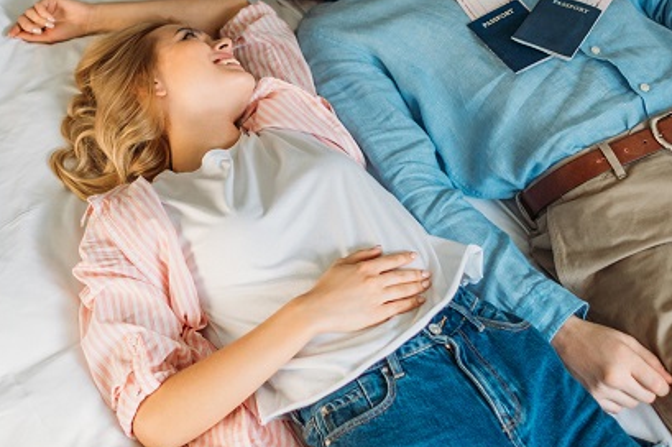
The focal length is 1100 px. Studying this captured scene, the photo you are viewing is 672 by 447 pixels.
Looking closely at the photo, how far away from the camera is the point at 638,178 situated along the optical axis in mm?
1586

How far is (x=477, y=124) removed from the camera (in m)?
1.69

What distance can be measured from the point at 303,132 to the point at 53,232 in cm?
39

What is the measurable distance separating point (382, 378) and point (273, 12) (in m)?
0.70

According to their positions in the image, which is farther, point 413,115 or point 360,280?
point 413,115

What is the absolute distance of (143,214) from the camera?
4.68 feet

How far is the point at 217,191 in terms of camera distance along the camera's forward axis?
1437 millimetres

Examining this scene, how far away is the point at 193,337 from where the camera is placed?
1.45m

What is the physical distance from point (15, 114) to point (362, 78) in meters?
0.55

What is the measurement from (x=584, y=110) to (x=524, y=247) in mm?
221

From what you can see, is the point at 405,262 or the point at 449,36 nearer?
the point at 405,262

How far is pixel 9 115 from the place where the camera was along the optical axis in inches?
67.6

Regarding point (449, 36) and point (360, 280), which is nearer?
point (360, 280)

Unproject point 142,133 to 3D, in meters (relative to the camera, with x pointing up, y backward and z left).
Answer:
(0.13, -1.56, 0.28)

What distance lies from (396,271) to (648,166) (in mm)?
446

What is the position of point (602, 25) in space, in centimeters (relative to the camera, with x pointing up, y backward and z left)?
(31, -172, -41)

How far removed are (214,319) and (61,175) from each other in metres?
0.35

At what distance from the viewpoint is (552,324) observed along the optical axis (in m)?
1.49

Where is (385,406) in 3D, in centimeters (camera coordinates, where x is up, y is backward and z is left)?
(-22, -135, -6)

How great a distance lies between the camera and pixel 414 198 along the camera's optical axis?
159cm

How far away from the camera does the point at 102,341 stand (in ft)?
4.55
